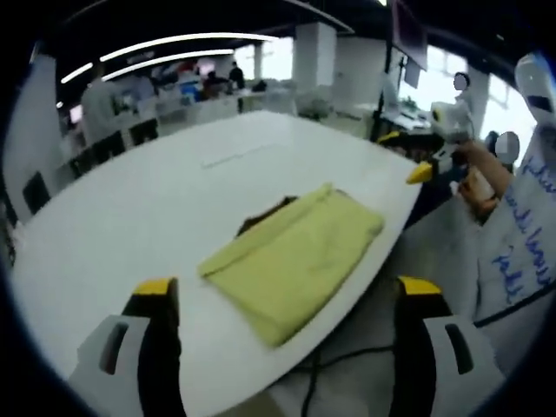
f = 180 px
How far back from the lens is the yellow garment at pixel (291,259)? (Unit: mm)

Roughly 309 mm from the viewpoint.

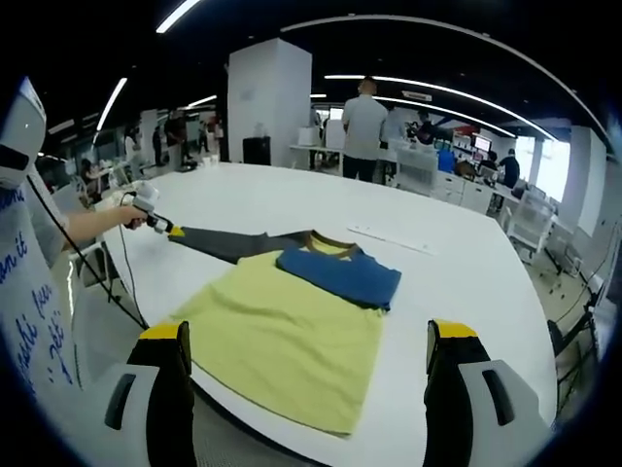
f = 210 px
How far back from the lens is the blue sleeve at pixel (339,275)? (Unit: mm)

Roughly 445 mm from the viewpoint.

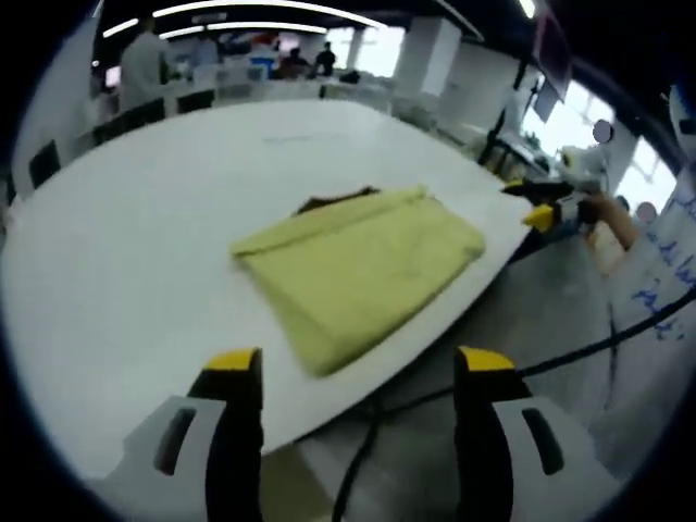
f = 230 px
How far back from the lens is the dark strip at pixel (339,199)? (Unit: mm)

Roughly 352 mm from the viewpoint.

